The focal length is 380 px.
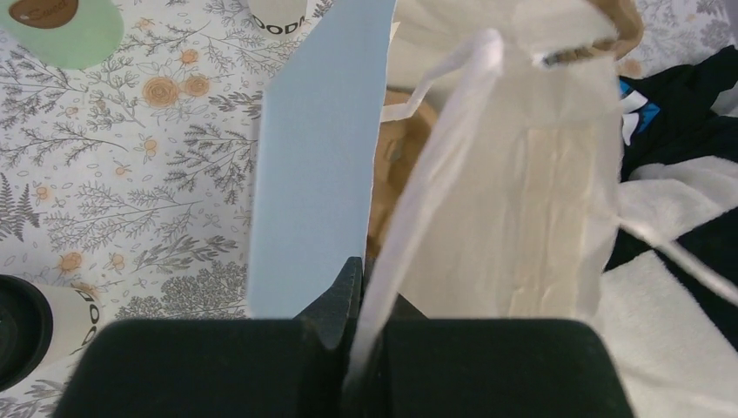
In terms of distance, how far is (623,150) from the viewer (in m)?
0.445

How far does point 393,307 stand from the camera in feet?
0.302

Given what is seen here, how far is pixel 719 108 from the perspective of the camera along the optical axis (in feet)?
1.790

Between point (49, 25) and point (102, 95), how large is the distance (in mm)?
79

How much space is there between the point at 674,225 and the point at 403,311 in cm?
36.2

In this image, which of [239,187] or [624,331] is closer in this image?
[624,331]

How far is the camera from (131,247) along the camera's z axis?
39.9cm

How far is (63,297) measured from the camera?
32.0 centimetres

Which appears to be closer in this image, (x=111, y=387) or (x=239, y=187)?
(x=111, y=387)

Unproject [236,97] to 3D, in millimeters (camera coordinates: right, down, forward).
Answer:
(-162, -140, 449)

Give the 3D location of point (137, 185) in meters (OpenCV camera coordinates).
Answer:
(-0.258, -0.031, 0.412)

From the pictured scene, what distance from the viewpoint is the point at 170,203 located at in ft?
1.357

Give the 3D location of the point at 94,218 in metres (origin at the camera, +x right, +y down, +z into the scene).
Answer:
(-0.297, 0.005, 0.398)

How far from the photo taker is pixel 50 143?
40.6cm

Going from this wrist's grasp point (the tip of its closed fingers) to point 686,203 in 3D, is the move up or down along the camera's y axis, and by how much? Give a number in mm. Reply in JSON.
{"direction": "up", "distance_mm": 28}

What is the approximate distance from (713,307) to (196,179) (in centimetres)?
50.6

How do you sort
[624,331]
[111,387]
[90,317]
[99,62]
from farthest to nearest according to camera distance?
[99,62], [90,317], [624,331], [111,387]

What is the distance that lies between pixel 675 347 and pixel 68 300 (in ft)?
1.672

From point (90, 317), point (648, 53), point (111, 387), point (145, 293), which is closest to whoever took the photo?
point (111, 387)

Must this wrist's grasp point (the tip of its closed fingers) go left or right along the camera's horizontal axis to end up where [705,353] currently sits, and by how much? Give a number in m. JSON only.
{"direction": "right", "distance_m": 0.267}

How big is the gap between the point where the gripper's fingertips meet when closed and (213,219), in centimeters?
32.0

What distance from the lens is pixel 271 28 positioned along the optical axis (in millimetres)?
446

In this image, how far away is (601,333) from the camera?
1.003ft

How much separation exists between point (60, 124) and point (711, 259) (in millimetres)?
656

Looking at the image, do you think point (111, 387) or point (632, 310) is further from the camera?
point (632, 310)

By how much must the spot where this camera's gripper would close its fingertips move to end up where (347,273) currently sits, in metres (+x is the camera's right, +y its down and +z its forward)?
(-0.005, 0.001, -0.027)

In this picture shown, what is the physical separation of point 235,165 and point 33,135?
215 millimetres
